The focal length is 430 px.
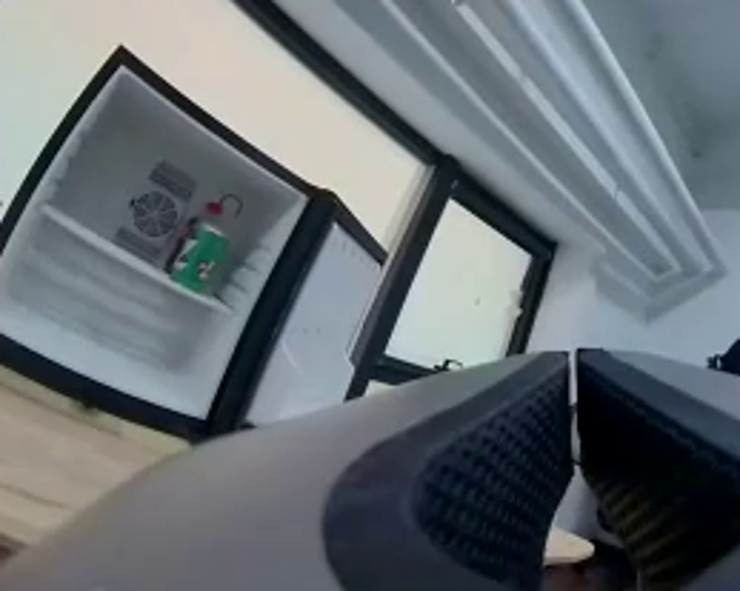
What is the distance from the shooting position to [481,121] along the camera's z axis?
4.948 ft

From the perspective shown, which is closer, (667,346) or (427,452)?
(427,452)

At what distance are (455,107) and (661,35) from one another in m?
1.790

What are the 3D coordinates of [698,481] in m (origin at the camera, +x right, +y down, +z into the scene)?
(0.052, 0.038, 0.064)

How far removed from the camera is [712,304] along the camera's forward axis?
2.268m

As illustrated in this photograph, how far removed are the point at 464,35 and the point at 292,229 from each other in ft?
3.275

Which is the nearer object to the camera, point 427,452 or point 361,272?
point 427,452

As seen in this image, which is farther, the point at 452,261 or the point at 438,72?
the point at 452,261

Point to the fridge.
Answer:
(130, 235)

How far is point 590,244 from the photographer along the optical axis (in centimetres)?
208.1

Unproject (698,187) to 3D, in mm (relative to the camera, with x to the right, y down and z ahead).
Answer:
(2371, -660, 2499)

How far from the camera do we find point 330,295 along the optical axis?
0.968 m

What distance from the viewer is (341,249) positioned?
93.6 cm

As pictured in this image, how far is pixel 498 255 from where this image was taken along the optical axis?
2099mm

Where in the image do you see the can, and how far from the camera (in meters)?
[210,246], 0.811 meters

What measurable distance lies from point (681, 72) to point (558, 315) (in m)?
1.918

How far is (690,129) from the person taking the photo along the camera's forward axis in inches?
98.65

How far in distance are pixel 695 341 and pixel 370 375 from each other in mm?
2063

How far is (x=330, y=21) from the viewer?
1221 mm
